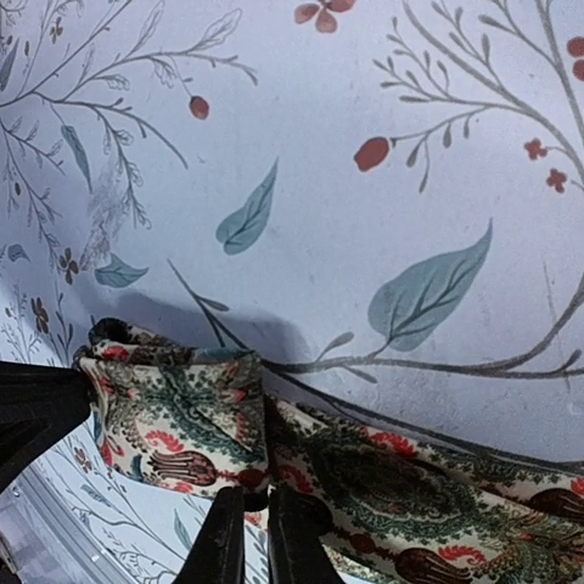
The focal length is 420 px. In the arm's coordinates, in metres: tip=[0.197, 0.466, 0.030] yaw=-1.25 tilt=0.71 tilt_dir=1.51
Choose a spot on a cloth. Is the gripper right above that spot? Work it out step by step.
Cloth: at (416, 511)
Going straight down, the gripper lands at: (256, 501)
Gap right in the picture ~ 0.038 m
Gap up in the picture ~ 0.005 m, after correcting for the viewing angle (in raw pixels, the point is below the landing spot)
Picture right, in the arm's axes = (cos(yaw), sin(yaw)) = (cos(-1.25), sin(-1.25)) = (0.315, -0.949)
Picture up, in the arm's axes = (-sin(yaw), cos(yaw)) = (0.949, 0.315)
Move = gap right * picture right + gap up * picture up = 0.038 * (0.315, -0.949) + 0.005 * (0.949, 0.315) = (0.017, -0.034) m
Target = tip + move = (0.197, 0.466) + (0.017, -0.034) = (0.214, 0.432) m
Length of the move = sqrt(0.017**2 + (-0.034)**2) = 0.038 m
Lined up (within 0.02 m)? 0.038 >= 0.02, so no
